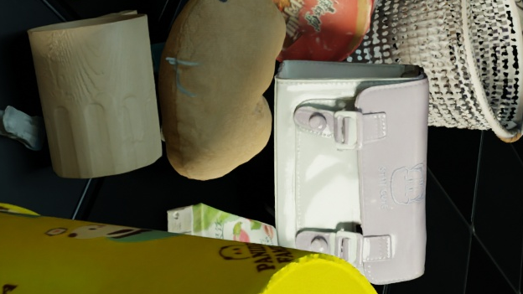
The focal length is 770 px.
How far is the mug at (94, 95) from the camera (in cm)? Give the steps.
Endpoints: (85, 19), (114, 175)
True size ≈ 11.7 cm
Apparent size = √((114 − 85)² + (175 − 19)²) = 159 px
Distance = focal length × true size / apparent size = 770 × 11.7 / 159 = 56.7 cm
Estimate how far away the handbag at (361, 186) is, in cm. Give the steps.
Endpoints: (369, 63), (369, 282)
True size ≈ 20.8 cm
Apparent size = 282 − 63 = 219 px
Distance = focal length × true size / apparent size = 770 × 20.8 / 219 = 73.1 cm
